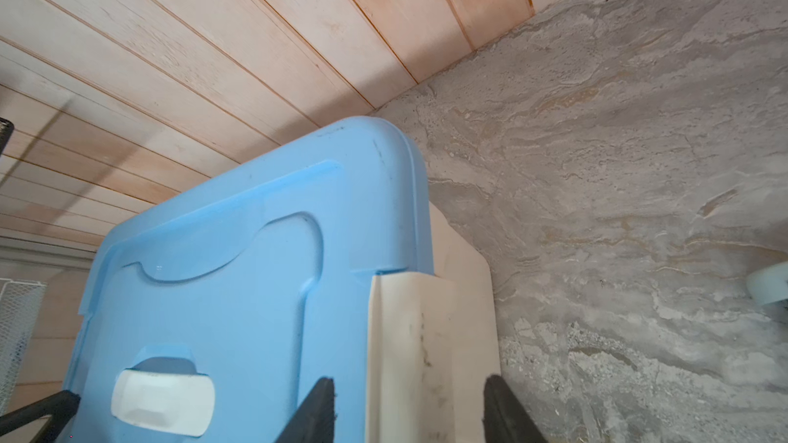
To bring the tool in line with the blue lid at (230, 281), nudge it left.
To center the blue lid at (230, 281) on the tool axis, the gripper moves 3.6in left and 0.9in down.
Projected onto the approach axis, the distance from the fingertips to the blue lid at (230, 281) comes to 3.1in.
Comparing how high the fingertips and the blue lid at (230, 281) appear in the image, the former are lower.
